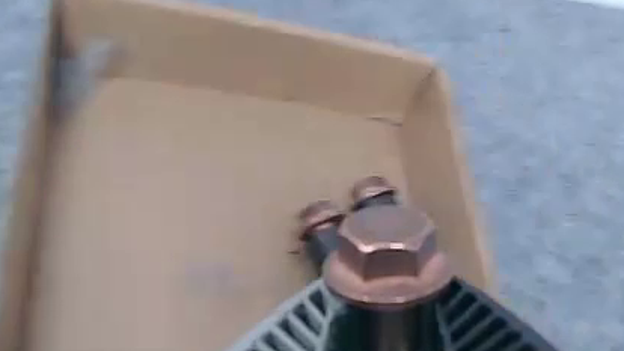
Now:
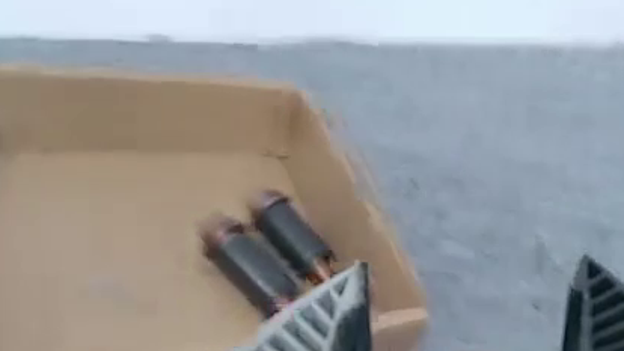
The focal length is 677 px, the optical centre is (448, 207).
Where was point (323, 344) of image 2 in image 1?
on the gripper
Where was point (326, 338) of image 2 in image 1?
on the gripper
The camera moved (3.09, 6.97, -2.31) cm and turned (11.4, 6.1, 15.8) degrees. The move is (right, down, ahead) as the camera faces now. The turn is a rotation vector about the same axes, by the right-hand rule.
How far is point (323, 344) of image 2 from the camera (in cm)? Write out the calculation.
In image 1: it moves with the camera, so can't triangulate
Depth by eye ≈ 10.6 cm
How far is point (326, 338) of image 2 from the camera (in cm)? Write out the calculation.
In image 1: it moves with the camera, so can't triangulate
Depth by eye ≈ 10.8 cm
